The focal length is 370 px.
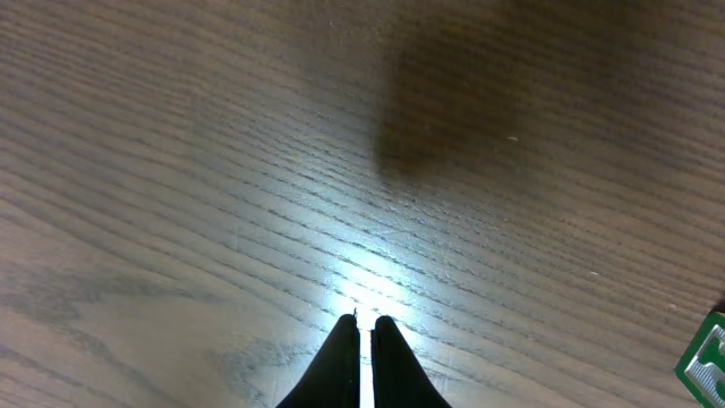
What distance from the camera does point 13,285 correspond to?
0.17 meters

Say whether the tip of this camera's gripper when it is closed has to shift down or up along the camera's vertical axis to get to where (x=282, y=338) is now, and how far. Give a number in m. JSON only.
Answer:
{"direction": "down", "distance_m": 0.023}

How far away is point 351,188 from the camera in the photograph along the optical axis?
133 mm

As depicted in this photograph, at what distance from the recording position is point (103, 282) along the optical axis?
159 millimetres

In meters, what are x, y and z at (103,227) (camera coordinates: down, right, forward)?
(0.009, -0.108, 0.151)

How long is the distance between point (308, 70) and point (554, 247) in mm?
105

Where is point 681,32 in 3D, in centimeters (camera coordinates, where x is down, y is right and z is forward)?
(-5.0, 9.2, 10.6)

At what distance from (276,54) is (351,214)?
0.198 feet

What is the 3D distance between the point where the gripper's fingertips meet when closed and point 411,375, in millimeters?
34

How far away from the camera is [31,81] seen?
136mm

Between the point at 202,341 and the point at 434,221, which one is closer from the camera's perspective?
the point at 434,221

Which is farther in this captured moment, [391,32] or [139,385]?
[139,385]

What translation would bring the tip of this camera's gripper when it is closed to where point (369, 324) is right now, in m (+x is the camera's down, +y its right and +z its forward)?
(0.014, 0.003, 0.053)

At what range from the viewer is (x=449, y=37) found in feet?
0.38

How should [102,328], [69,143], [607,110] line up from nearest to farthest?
1. [607,110]
2. [69,143]
3. [102,328]

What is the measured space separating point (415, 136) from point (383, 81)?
2.1 cm

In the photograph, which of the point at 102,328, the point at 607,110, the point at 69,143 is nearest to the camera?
the point at 607,110

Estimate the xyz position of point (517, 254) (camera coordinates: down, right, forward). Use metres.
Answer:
(0.018, 0.055, 0.132)

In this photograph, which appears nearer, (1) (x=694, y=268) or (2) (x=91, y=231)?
(1) (x=694, y=268)

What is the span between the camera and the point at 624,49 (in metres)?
0.11

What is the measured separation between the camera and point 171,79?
12.9 centimetres

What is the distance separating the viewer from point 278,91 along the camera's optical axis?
12.6 centimetres

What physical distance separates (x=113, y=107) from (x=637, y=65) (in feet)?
0.58

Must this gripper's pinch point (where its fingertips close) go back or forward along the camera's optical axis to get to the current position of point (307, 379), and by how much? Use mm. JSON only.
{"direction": "back", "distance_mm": 33}

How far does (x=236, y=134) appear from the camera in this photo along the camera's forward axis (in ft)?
0.43

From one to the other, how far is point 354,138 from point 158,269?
0.10 meters
